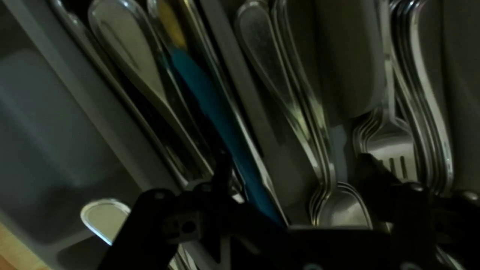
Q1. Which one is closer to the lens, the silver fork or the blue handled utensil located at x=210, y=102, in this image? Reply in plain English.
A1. That's the blue handled utensil.

